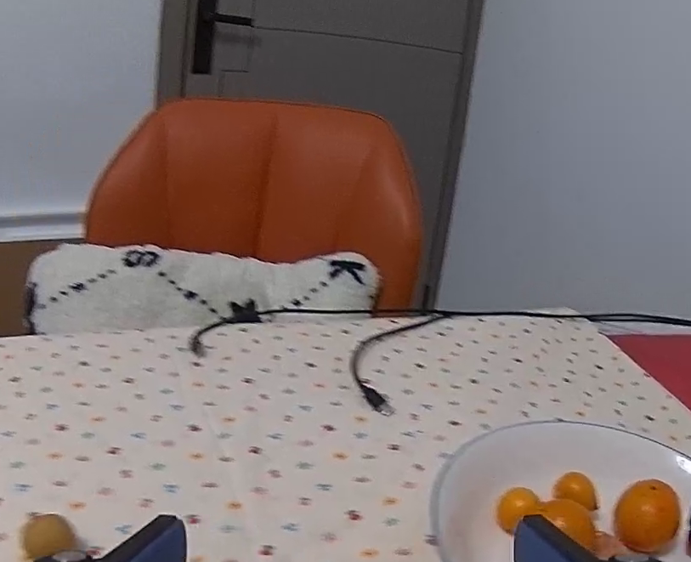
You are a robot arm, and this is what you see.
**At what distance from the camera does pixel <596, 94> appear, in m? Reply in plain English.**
Pixel <596, 94> sits 1.27 meters from the camera.

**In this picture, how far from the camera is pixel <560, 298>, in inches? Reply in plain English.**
From the lens, pixel <560, 298> is about 55 inches away.

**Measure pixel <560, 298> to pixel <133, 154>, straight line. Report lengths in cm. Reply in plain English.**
distance from pixel <560, 298> to pixel <133, 154> is roughly 98 centimeters

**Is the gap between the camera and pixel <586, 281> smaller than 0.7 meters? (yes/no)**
no

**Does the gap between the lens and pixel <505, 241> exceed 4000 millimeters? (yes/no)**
no

